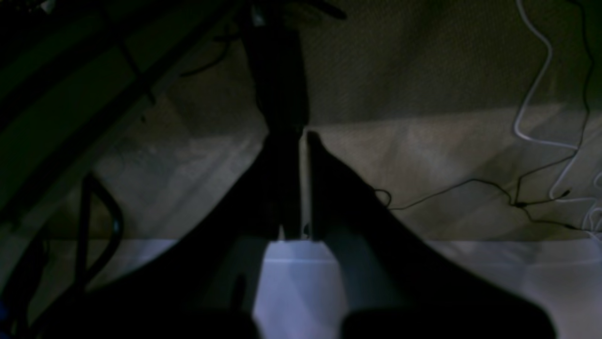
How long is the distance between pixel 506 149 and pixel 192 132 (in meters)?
0.90

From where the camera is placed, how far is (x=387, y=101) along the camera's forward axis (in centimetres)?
67.0

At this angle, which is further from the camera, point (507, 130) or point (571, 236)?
point (571, 236)

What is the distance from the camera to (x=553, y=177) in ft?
2.65

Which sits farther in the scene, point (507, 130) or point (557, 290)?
point (557, 290)

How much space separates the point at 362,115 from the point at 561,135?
55.0 cm

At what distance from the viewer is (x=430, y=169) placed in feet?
2.69

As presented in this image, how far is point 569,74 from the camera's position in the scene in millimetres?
581

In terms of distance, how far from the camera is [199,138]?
71.9 cm

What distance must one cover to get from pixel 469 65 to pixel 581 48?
22.3 cm

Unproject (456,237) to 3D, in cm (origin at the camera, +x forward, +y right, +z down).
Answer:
(105.4, 63.8, 27.6)

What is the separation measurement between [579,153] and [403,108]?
55.2cm

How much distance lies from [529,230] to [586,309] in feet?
1.07

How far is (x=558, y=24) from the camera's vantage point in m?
0.51

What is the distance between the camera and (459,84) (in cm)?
62.2

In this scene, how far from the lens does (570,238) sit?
1.02 meters

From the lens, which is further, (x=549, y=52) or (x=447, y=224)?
(x=447, y=224)

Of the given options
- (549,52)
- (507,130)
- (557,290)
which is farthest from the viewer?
(557,290)

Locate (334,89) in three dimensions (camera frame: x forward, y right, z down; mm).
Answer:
(652, 83, -202)

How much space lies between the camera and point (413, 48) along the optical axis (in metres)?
0.57

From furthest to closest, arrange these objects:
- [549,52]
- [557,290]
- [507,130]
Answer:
1. [557,290]
2. [507,130]
3. [549,52]

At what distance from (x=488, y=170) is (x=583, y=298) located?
683 millimetres

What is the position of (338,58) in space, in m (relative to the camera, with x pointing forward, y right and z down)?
(0.595, 0.087, -0.257)
